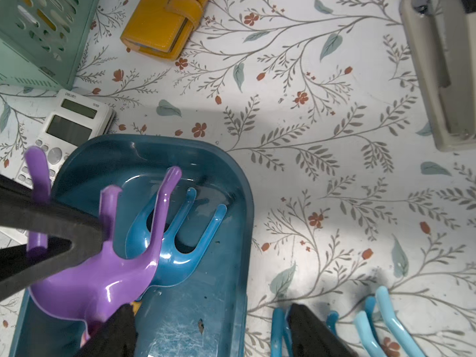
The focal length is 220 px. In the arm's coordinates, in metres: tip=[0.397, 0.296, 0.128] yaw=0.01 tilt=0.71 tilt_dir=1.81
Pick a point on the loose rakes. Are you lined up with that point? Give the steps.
Loose rakes: at (401, 333)
Going straight down, the gripper lands at: (239, 278)
Error right in the picture ~ 0.127 m
Error up in the picture ~ -0.033 m
Picture right, in the arm's axes = (cos(yaw), sin(yaw)) = (cos(0.01), sin(0.01)) = (1.000, 0.010)
Picture up, in the arm's axes = (-sin(yaw), cos(yaw)) = (-0.010, 1.000)
Move = error right * picture right + error up * picture up = 0.127 * (1.000, 0.010) + (-0.033) * (-0.010, 1.000) = (0.127, -0.032) m
Target = tip + move = (0.397, 0.296) + (0.127, -0.032) = (0.524, 0.264) m
Length of the move = sqrt(0.127**2 + (-0.032)**2) = 0.131 m
Lined up (within 0.02 m)? 0.131 >= 0.02, so no
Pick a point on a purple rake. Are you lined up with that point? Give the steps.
Purple rake: at (100, 286)
Going straight down, the gripper lands at: (239, 278)
Error right in the picture ~ -0.078 m
Error up in the picture ~ 0.004 m
Picture right, in the arm's axes = (cos(yaw), sin(yaw)) = (cos(0.01), sin(0.01)) = (1.000, 0.010)
Picture up, in the arm's axes = (-sin(yaw), cos(yaw)) = (-0.010, 1.000)
Move = error right * picture right + error up * picture up = -0.078 * (1.000, 0.010) + 0.004 * (-0.010, 1.000) = (-0.078, 0.003) m
Target = tip + move = (0.397, 0.296) + (-0.078, 0.003) = (0.319, 0.299) m
Length of the move = sqrt((-0.078)**2 + 0.003**2) = 0.078 m
Lined up (within 0.02 m)? 0.078 >= 0.02, so no
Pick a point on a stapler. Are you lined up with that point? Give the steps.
Stapler: at (463, 64)
Going straight down, the gripper lands at: (239, 278)
Error right in the picture ~ 0.174 m
Error up in the picture ~ 0.153 m
Picture right, in the arm's axes = (cos(yaw), sin(yaw)) = (cos(0.01), sin(0.01)) = (1.000, 0.010)
Picture up, in the arm's axes = (-sin(yaw), cos(yaw)) = (-0.010, 1.000)
Move = error right * picture right + error up * picture up = 0.174 * (1.000, 0.010) + 0.153 * (-0.010, 1.000) = (0.172, 0.155) m
Target = tip + move = (0.397, 0.296) + (0.172, 0.155) = (0.569, 0.451) m
Length of the move = sqrt(0.172**2 + 0.155**2) = 0.232 m
Lined up (within 0.02 m)? 0.232 >= 0.02, so no
